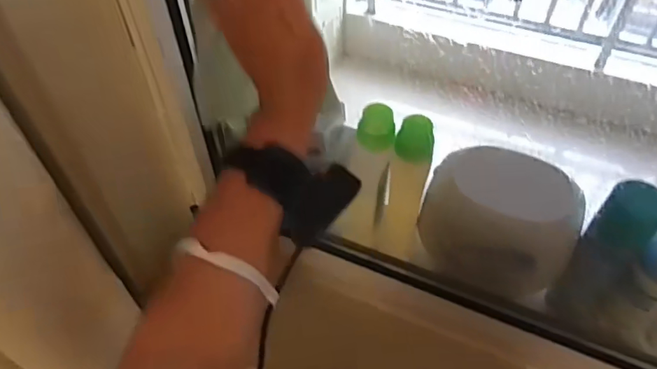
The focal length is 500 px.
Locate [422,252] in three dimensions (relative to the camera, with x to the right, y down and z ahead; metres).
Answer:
(0.113, 0.082, 0.605)

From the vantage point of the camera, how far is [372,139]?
54.7cm

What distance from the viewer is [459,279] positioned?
0.597 meters

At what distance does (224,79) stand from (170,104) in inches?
3.20

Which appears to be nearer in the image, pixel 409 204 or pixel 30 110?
pixel 30 110

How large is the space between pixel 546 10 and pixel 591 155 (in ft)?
2.645

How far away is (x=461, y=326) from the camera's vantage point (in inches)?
23.56

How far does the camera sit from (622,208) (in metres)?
0.480

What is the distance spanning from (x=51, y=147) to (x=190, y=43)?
0.154 meters

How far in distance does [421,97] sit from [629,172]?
111.4 cm

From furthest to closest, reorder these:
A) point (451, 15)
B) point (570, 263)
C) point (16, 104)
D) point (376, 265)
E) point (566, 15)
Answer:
1. point (451, 15)
2. point (566, 15)
3. point (376, 265)
4. point (570, 263)
5. point (16, 104)

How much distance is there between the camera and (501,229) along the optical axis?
0.522 metres

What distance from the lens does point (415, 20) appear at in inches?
101.10

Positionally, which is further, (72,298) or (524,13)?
(524,13)

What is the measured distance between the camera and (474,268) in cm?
57.1

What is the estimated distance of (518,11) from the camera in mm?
2316

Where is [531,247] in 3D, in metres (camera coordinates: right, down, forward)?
(0.206, 0.064, 0.512)

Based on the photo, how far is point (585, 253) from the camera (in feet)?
1.730

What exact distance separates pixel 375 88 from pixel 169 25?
97.20 inches

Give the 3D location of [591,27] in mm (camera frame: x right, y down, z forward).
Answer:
(1112, -663, 2124)

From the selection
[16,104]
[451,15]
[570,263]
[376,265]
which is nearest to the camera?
[16,104]

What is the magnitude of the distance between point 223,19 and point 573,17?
2.183 metres

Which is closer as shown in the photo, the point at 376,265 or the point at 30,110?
the point at 30,110
